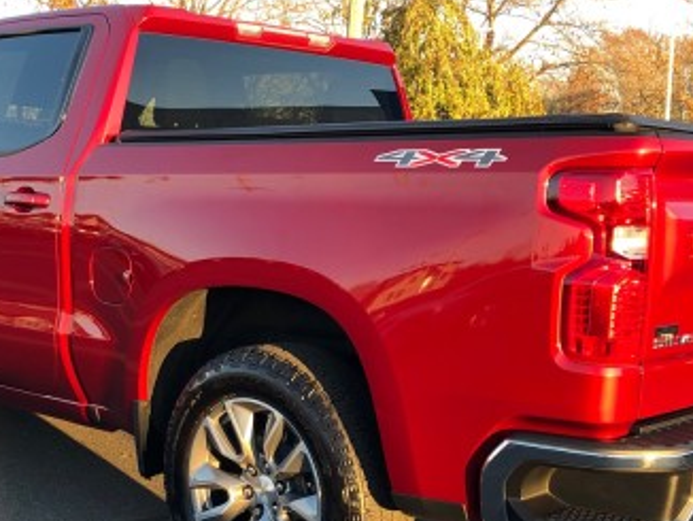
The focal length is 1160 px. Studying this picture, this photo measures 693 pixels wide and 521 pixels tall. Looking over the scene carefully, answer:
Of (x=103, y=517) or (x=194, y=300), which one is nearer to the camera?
(x=194, y=300)

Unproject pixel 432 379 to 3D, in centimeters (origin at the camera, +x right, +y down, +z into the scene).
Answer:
(23, 32, 315)

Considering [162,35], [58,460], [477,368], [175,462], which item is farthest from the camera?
[58,460]

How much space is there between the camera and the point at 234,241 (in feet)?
11.7

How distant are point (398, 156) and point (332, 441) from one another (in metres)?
0.84

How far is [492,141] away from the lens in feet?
10.0

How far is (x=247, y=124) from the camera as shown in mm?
4862

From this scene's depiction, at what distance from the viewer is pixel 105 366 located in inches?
162

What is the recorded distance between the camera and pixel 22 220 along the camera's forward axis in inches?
170

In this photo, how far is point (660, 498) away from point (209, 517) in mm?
1513

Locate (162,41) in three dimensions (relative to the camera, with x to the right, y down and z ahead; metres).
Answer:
(-0.72, -0.85, 4.54)

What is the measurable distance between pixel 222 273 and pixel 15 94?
1592 millimetres

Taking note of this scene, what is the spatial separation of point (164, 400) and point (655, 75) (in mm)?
49247

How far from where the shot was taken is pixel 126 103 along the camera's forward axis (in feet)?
14.2

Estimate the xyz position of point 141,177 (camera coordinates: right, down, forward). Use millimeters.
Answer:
(-692, -280, 3907)

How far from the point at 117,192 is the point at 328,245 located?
0.99m

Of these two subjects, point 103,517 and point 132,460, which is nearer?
point 103,517

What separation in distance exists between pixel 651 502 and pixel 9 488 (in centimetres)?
313

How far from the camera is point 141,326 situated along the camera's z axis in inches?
154

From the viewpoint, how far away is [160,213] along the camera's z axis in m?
3.83

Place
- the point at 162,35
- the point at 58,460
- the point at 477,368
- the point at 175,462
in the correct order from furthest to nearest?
the point at 58,460
the point at 162,35
the point at 175,462
the point at 477,368

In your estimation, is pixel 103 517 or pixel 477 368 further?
pixel 103 517

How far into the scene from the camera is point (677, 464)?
289cm
